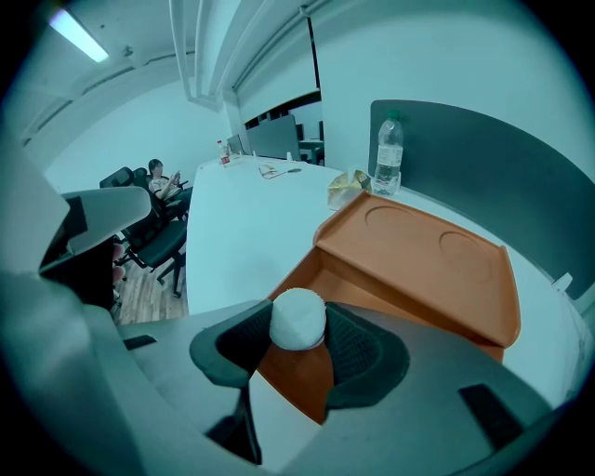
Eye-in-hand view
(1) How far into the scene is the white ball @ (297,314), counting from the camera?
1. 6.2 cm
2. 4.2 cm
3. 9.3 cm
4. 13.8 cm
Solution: 3
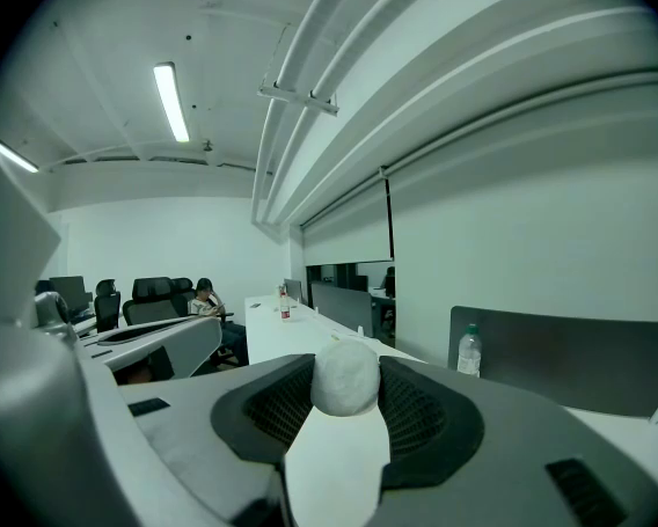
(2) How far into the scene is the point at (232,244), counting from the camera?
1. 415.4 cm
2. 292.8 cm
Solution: 2
